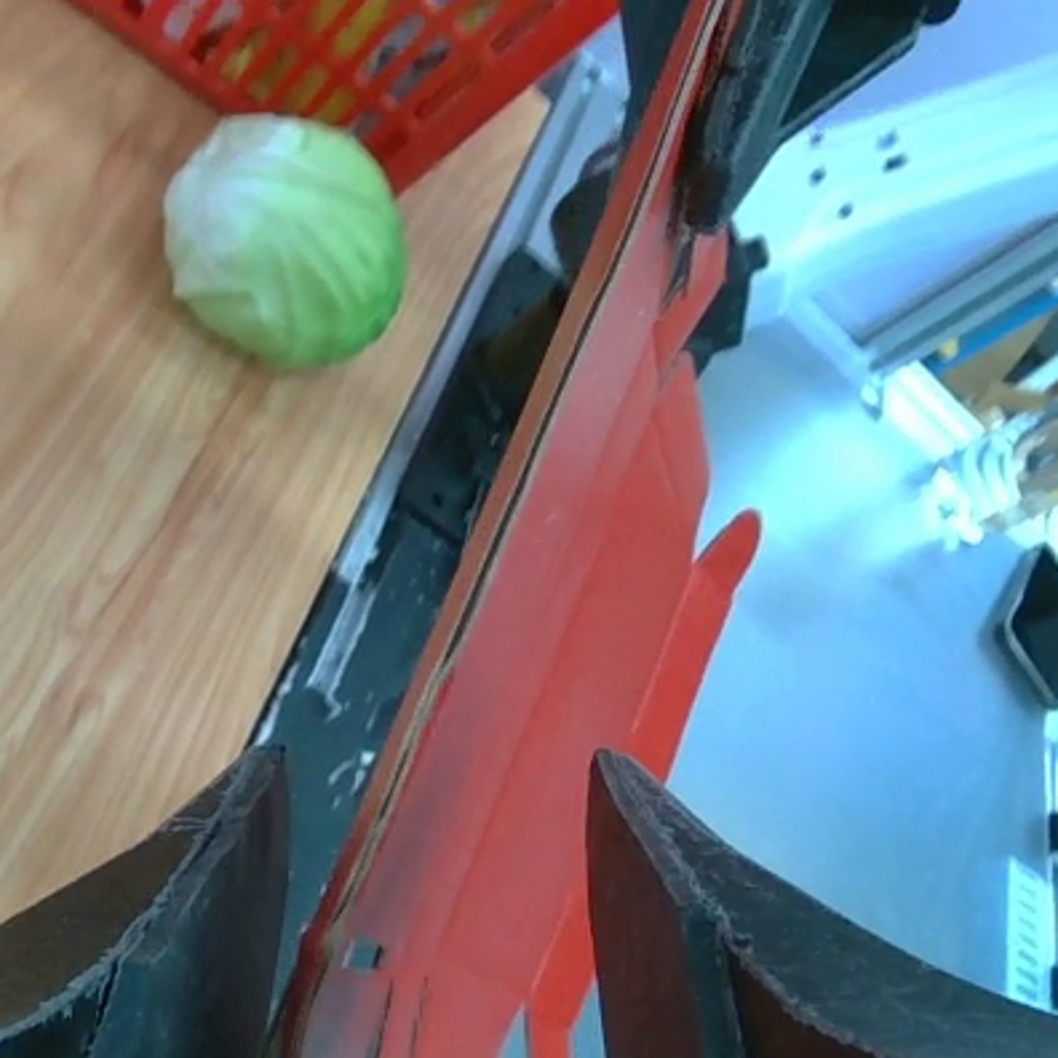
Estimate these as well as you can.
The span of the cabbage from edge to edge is nine centimetres.
